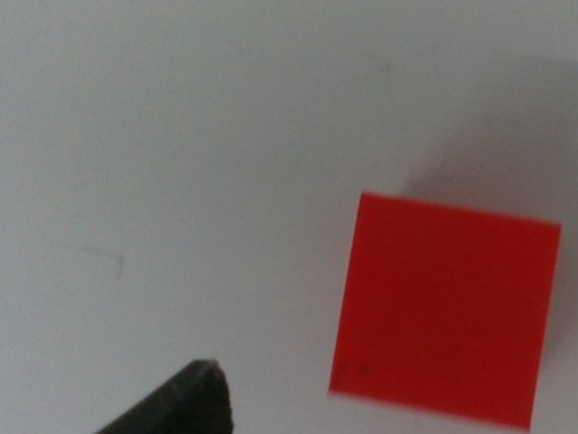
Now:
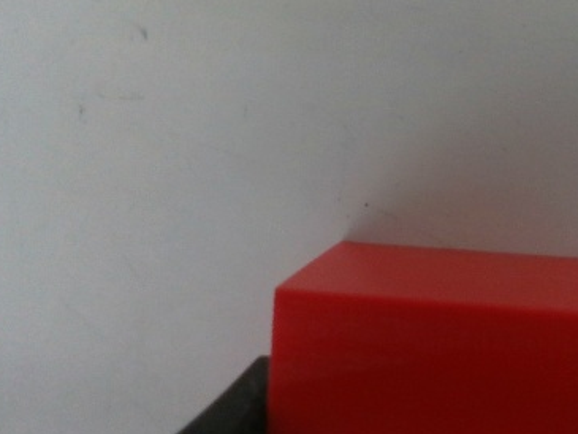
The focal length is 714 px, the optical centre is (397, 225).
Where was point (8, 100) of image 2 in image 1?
out of view
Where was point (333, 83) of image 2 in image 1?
out of view
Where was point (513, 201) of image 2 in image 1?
out of view
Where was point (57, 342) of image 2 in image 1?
out of view
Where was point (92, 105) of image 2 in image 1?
out of view
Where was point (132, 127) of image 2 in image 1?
out of view
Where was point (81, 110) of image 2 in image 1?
out of view
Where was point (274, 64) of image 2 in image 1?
out of view
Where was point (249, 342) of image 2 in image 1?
out of view
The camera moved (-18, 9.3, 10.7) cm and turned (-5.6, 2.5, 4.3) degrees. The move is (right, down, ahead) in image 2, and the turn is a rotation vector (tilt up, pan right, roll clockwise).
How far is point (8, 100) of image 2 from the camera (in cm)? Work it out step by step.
Same point in image 1: out of view, so can't triangulate
Depth by eye ≈ 13.9 cm
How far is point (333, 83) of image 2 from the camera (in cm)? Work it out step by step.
Same point in image 1: out of view, so can't triangulate
Depth by eye ≈ 13.3 cm
